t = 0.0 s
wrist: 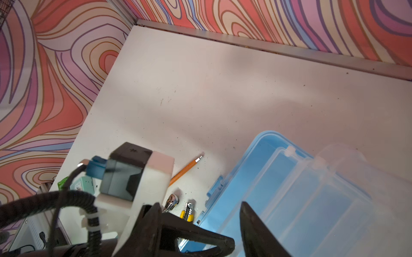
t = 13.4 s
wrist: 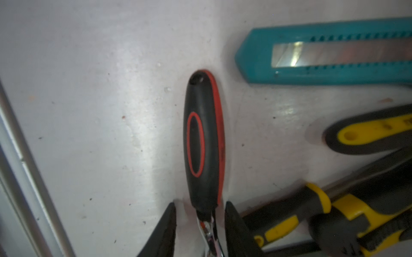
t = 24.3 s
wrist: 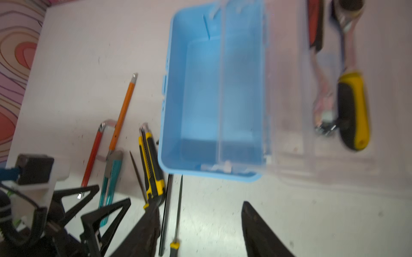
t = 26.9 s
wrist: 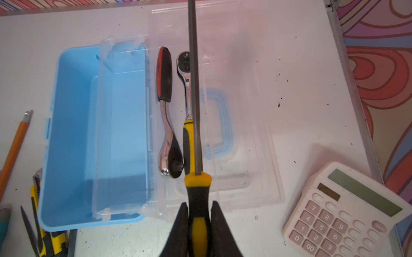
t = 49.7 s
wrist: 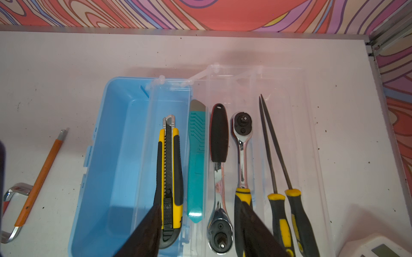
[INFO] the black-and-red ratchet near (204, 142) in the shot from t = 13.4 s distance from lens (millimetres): 70
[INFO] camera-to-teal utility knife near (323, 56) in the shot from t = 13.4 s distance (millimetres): 72
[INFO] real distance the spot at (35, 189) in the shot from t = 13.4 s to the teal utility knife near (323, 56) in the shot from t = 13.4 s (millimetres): 181
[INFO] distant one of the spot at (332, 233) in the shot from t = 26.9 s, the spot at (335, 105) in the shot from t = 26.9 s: spot at (335, 105) in the shot from t = 26.9 s
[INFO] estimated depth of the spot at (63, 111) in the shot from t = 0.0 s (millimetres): 553
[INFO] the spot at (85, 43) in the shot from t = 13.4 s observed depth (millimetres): 74
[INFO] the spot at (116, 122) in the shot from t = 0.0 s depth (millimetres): 487
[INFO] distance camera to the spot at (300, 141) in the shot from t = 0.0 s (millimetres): 270
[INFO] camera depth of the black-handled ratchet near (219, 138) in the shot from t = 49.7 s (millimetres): 170
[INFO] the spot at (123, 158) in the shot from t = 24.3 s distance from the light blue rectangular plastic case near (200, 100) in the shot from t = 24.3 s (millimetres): 216
